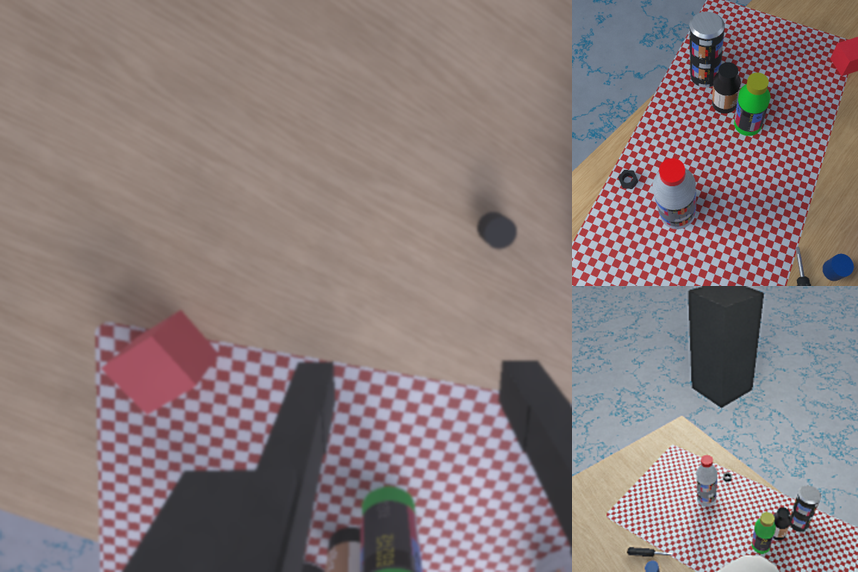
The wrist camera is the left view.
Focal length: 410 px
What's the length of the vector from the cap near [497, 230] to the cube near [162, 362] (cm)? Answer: 23.0 centimetres.
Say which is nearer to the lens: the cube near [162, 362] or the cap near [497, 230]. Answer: The cap.
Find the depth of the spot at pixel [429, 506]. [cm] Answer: 34.6 centimetres.
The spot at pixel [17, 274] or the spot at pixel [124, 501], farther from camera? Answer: The spot at pixel [124, 501].
